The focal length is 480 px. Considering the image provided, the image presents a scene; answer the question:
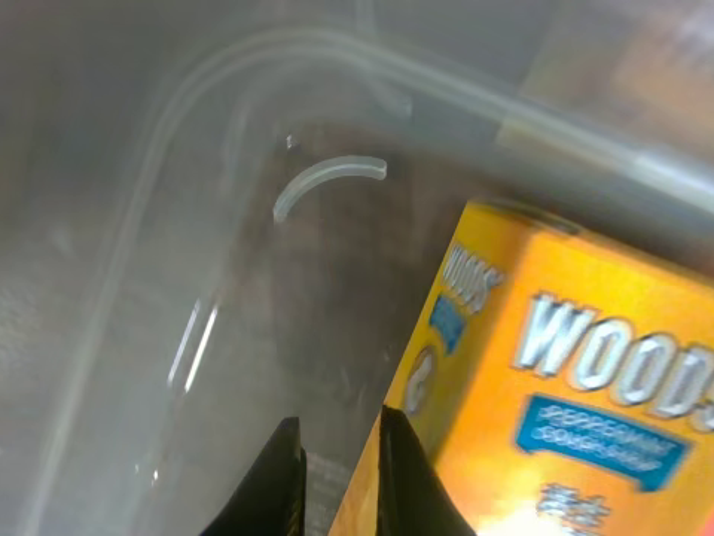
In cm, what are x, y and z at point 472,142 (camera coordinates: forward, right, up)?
(12.5, 2.9, 3.2)

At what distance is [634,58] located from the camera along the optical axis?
121 mm

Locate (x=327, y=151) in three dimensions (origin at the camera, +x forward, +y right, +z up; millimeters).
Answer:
(125, -8, 30)

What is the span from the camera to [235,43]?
0.397 ft

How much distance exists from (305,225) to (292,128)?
25mm

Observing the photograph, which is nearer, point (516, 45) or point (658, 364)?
point (658, 364)

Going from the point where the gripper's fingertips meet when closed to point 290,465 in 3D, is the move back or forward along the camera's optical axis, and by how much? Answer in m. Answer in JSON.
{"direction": "back", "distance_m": 0.021}

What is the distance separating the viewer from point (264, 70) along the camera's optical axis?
12.2cm

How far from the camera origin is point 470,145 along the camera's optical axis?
0.125m

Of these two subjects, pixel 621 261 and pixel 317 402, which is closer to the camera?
pixel 621 261

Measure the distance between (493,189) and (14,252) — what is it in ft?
0.440

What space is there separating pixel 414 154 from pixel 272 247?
0.045m

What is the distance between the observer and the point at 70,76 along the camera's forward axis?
12.1 cm

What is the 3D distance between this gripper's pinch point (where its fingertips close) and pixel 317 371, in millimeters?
44

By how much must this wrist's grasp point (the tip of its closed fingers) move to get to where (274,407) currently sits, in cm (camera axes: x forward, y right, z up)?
(4.6, -1.7, -0.6)

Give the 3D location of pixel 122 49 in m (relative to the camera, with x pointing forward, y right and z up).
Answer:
(0.120, -0.061, 0.057)

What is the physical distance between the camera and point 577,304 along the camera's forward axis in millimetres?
80

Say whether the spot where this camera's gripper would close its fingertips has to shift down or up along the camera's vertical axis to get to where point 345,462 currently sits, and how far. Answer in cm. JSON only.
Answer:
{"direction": "down", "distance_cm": 2.4}

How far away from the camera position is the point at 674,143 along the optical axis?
12.6 centimetres

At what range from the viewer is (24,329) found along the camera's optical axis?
13.5 centimetres

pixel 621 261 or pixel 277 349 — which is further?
pixel 277 349

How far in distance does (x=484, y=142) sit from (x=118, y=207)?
99 millimetres

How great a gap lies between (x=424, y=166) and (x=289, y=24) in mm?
49

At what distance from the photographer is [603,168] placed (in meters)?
0.127
